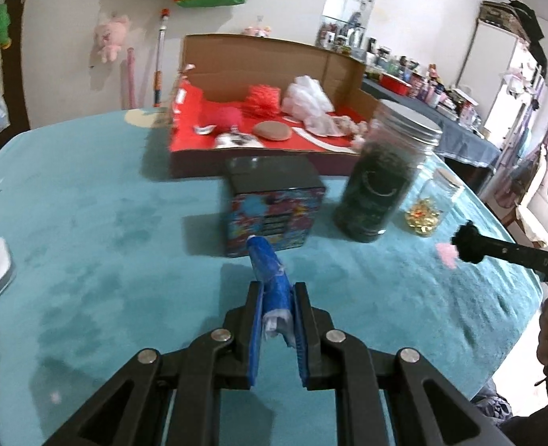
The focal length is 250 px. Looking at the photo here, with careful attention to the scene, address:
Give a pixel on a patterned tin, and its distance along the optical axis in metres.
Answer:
(273, 206), 0.160 metres

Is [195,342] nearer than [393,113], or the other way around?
[195,342]

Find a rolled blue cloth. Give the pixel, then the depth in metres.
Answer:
[271, 278], 0.121 metres

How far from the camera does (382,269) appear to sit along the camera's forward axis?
0.675ft

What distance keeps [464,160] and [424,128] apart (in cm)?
136.8

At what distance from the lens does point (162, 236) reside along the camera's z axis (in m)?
0.19

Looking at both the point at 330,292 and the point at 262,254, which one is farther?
the point at 330,292

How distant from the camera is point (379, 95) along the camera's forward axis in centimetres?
83.4

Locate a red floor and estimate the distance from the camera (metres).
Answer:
(187, 134), 0.266 metres

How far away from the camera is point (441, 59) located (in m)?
1.21

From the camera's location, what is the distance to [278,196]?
15.6 cm

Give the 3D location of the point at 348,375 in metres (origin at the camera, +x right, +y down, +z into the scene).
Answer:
(0.021, 0.043, 0.057)

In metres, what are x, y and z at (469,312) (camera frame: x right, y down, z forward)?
(0.204, 0.093, 0.181)

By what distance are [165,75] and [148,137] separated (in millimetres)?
1048

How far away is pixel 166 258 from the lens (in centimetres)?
17.4

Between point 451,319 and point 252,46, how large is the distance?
498 mm

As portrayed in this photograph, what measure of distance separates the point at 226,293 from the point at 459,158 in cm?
143.1

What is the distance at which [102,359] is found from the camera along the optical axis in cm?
10.8

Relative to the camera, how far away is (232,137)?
0.962ft

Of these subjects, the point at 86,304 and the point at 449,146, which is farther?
the point at 449,146
